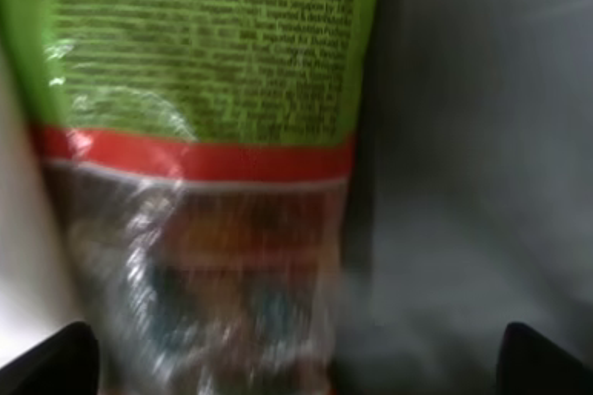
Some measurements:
Q1. How deep is the lime-green snack bag at <186, 3> relative to the fingertips, in the gripper's pointing direction?
A1. About 0.029 m along the axis.

Q2. Calculate the gripper-frame translation, excluding approach, that aligns the gripper with the lime-green snack bag at <186, 3>.
A2. Shift it 0.019 m to the left and 0.060 m up.

